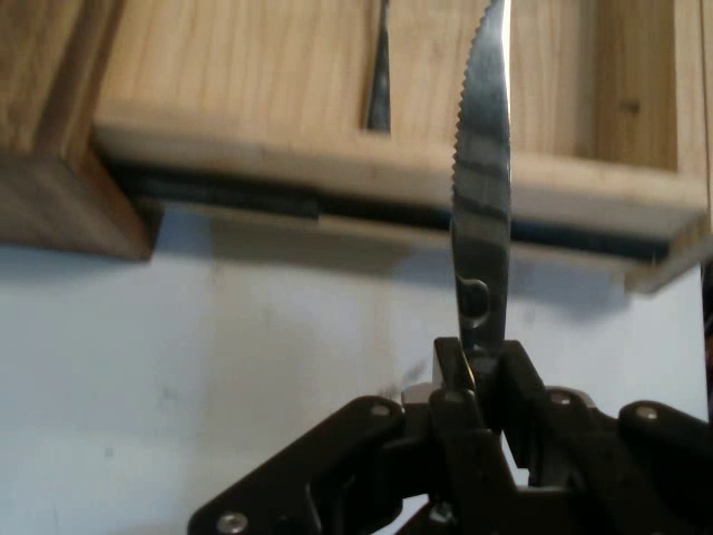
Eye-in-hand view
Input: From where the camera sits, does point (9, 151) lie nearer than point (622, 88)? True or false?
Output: True
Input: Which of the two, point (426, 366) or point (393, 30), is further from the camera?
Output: point (393, 30)
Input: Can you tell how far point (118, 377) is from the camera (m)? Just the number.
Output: 0.372
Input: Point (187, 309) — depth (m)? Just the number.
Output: 0.386
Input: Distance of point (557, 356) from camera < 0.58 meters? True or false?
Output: True
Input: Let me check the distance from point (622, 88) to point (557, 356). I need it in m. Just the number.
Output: 0.161
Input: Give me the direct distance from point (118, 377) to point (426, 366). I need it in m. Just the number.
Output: 0.170
